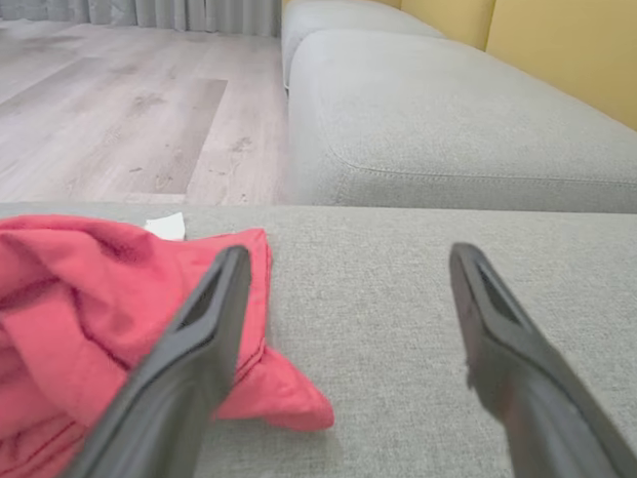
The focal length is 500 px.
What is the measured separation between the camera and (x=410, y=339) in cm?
25.8

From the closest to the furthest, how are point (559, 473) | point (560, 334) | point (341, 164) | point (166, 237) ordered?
point (559, 473), point (560, 334), point (166, 237), point (341, 164)

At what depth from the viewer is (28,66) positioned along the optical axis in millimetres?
2212

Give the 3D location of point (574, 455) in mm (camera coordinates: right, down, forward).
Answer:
(32, 27, 61)

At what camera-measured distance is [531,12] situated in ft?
4.144

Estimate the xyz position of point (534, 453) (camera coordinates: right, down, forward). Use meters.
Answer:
(0.030, 0.030, 0.068)

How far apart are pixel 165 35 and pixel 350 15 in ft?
5.739

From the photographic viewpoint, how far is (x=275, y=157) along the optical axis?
1481 millimetres

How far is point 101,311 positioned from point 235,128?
5.212 ft

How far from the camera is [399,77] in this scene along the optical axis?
0.894m

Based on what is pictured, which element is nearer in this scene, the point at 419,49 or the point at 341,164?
the point at 341,164

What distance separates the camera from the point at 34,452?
171 mm

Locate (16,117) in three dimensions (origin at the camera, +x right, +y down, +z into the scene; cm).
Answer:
(-97.4, -39.5, 164.0)

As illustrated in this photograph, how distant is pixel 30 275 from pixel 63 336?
1.06 inches

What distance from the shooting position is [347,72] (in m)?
0.930

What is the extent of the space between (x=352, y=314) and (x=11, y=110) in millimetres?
1817

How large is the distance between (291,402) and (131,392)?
129 mm

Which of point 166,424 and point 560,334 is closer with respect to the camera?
point 166,424

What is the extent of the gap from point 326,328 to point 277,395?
2.90 inches

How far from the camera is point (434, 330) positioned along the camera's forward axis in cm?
26.5

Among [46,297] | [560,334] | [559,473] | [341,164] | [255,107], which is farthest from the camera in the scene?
[255,107]

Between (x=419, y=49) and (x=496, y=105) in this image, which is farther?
(x=419, y=49)

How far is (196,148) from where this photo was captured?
151.5 centimetres
